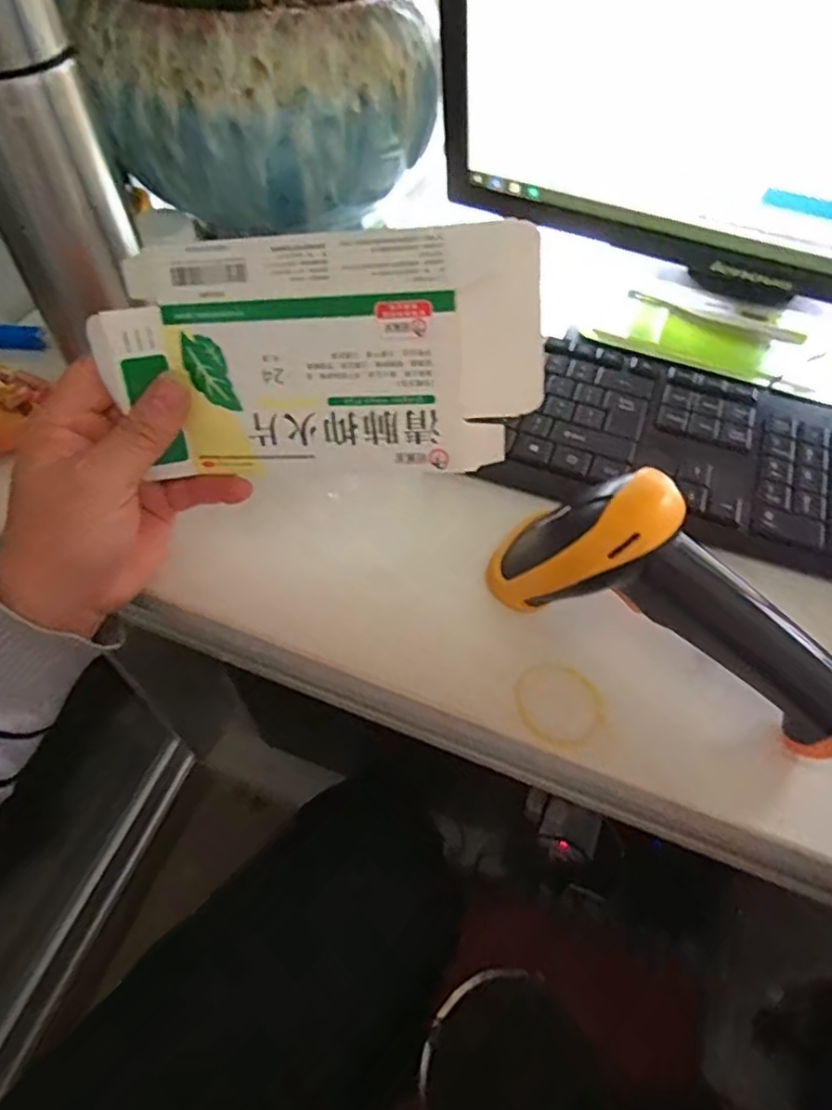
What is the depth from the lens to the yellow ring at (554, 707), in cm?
30.5
